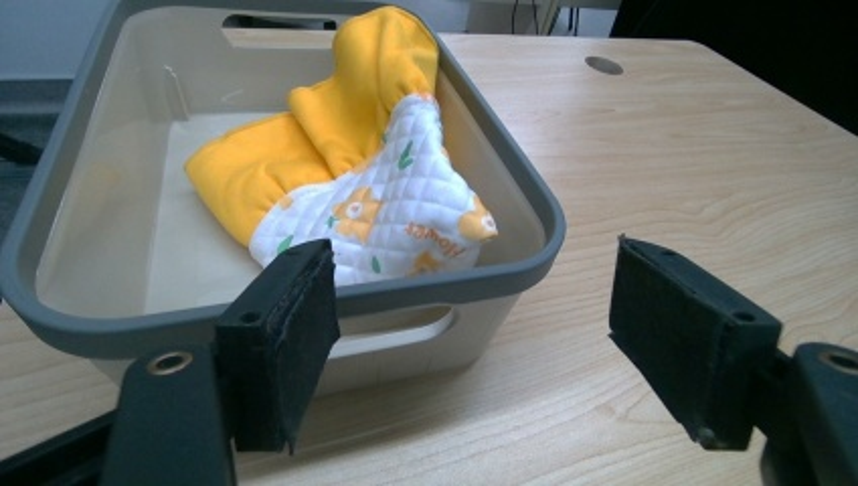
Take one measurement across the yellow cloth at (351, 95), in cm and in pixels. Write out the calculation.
Real span ≈ 16.5 cm
Edge pixels: (215, 214), (426, 30)
Span in pixels = √((426 - 215)² + (214 - 30)²) = 280 px
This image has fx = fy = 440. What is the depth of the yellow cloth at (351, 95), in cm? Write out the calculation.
Distance from the camera = focal length × real span / span in pixels = 440 × 16.5 / 280 = 25.9 cm
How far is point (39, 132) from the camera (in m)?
1.204
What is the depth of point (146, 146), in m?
0.266
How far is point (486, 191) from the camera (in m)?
0.234
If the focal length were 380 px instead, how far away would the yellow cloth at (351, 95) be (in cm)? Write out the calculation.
Distance from the camera = focal length × real span / span in pixels = 380 × 16.5 / 280 = 22.4 cm
